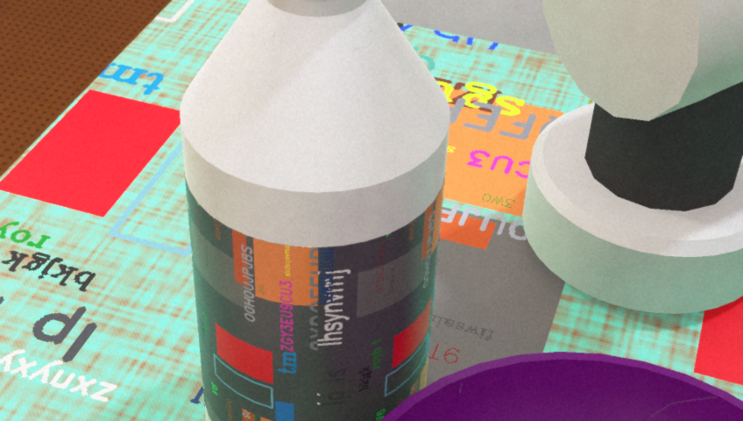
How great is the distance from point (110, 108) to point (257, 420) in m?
0.218

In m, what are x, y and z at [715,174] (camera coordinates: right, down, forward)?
(0.119, -0.012, 0.404)

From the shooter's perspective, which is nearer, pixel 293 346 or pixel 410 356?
pixel 293 346

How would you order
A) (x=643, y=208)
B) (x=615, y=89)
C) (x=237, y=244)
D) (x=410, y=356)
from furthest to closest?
(x=643, y=208) → (x=615, y=89) → (x=410, y=356) → (x=237, y=244)

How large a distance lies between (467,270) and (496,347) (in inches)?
1.57

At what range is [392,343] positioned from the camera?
31.9 cm

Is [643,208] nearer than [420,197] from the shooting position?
No

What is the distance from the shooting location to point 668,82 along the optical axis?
357mm

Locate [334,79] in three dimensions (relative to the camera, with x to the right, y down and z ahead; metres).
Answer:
(-0.009, -0.030, 0.273)

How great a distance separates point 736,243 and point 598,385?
0.294ft

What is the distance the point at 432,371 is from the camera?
395mm

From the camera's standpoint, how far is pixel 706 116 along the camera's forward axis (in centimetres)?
38.4

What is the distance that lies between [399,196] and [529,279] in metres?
0.158

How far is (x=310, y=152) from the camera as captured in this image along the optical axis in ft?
0.900

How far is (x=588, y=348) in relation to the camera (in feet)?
1.332

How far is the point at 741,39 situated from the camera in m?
0.350

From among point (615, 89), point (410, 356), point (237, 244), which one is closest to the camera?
point (237, 244)

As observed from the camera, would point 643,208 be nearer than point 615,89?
No

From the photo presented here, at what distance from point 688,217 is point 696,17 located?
92mm

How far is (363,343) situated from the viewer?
31.2 cm

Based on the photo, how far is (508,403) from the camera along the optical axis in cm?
34.6

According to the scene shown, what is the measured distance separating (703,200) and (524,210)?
0.070 m

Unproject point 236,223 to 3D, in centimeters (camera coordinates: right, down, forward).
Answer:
(-3.3, 0.3, 28.9)
